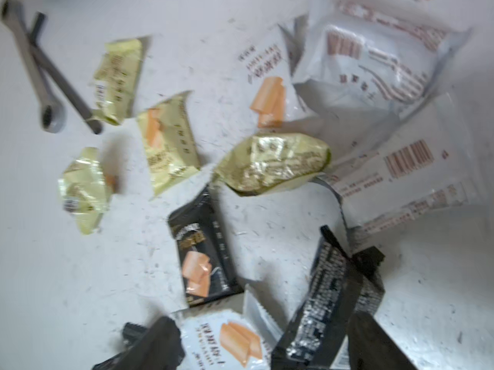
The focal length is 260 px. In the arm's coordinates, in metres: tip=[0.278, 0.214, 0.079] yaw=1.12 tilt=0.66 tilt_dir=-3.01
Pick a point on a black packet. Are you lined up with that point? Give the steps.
Black packet: pixel (330, 302)
Where the gripper would land if it went straight down: (307, 277)
Error right in the picture ≈ 0.018 m
Error up in the picture ≈ -0.003 m
Picture right, in the arm's axes = (cos(yaw), sin(yaw)) = (cos(1.12), sin(1.12)) = (0.436, 0.900)
Picture up, in the arm's axes = (-sin(yaw), cos(yaw)) = (-0.900, 0.436)
Move = error right · picture right + error up · picture up = 0.018 · (0.436, 0.900) + (-0.003) · (-0.900, 0.436) = (0.011, 0.015) m
Goal = tip + move = (0.278, 0.214) + (0.011, 0.015) = (0.289, 0.229) m
Distance to move = √(0.011² + 0.015²) = 0.019 m
Lined up (within 0.02 m)? 0.019 < 0.02, so yes
